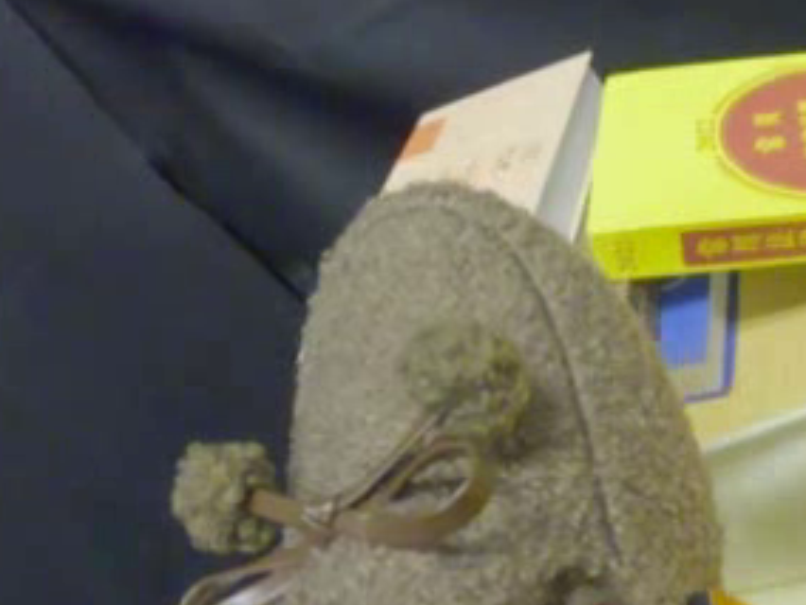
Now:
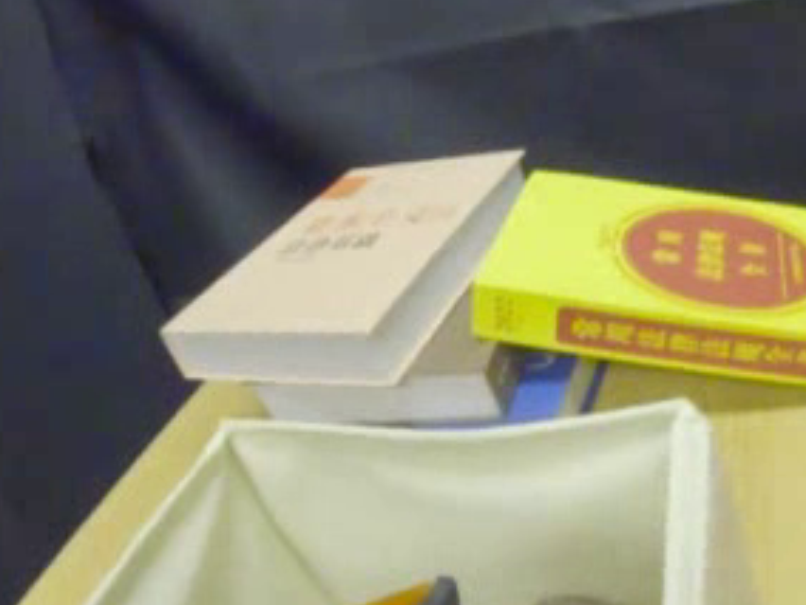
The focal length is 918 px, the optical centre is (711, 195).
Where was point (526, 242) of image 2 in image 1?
[624, 164]
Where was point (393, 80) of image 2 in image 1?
[435, 7]
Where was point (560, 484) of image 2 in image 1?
[747, 483]
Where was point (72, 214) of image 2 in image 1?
[168, 225]
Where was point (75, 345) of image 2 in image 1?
[219, 346]
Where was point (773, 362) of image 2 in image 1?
out of view
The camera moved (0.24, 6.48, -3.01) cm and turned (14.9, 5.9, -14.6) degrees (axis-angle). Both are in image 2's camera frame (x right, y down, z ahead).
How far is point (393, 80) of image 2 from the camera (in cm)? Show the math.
In image 1: (435, 7)
Lens distortion: too large to triangulate
Depth by eye ~ 84.7 cm
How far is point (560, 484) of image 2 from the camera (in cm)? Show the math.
In image 1: (747, 483)
Lens distortion: too large to triangulate
Depth by eye ~ 28.9 cm
